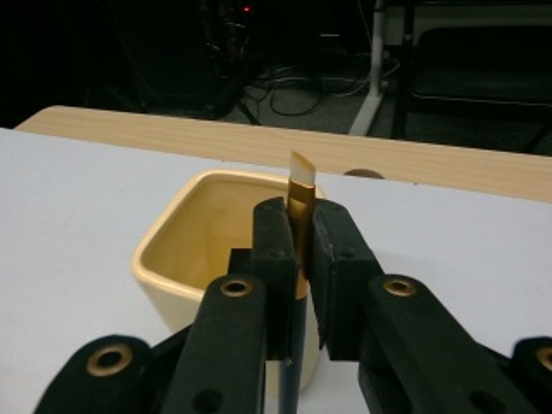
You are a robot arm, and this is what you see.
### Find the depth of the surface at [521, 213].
31.0 cm

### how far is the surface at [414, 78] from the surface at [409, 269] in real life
82.7 cm

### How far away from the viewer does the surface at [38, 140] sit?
49.9 cm

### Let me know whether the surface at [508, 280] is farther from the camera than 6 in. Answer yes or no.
yes

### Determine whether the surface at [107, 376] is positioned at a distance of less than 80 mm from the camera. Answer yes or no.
yes

